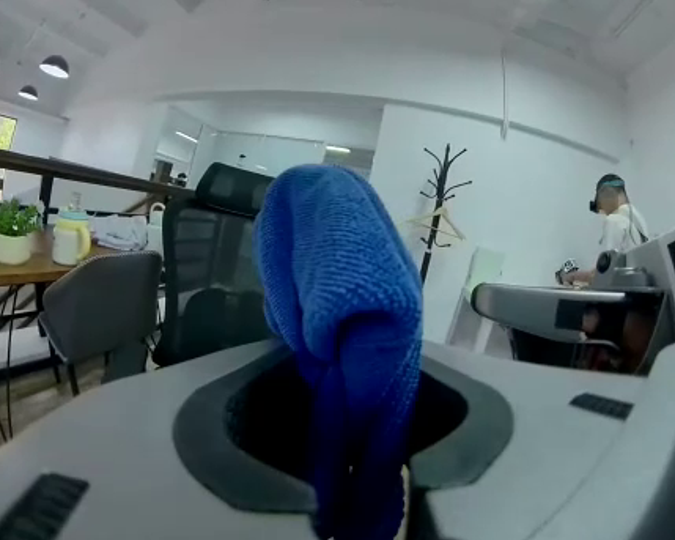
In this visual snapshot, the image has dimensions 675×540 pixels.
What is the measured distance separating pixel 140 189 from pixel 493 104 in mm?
2650

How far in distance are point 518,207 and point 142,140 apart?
4.83 meters

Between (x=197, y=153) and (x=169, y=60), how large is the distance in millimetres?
1875

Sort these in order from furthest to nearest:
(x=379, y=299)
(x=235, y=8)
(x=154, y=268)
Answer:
1. (x=235, y=8)
2. (x=154, y=268)
3. (x=379, y=299)

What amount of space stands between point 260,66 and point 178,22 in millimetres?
2221

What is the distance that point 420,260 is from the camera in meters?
1.79

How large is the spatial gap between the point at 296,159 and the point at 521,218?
3.56 meters

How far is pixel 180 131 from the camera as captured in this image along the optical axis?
328.7cm

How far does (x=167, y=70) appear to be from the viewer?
207.8cm

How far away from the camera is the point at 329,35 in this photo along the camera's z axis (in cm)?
160.4

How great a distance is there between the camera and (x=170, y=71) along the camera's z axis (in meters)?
2.07

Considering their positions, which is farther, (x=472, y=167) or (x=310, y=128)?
(x=310, y=128)

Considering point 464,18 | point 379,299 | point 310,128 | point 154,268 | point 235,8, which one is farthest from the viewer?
point 310,128

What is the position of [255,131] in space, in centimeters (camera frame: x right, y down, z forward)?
(-156.7, -255.6, 383.2)

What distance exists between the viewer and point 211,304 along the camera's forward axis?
2.555 ft

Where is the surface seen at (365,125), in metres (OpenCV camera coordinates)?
(0.474, -2.352, 3.400)

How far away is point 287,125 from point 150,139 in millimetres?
2343

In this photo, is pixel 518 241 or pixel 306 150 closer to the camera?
pixel 518 241

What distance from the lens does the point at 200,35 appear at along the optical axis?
189.0 centimetres

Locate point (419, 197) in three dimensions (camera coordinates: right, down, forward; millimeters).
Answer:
(644, -551, 1735)

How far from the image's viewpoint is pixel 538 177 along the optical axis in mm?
1482

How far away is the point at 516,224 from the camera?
1.59 m

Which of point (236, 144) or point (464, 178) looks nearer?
point (464, 178)
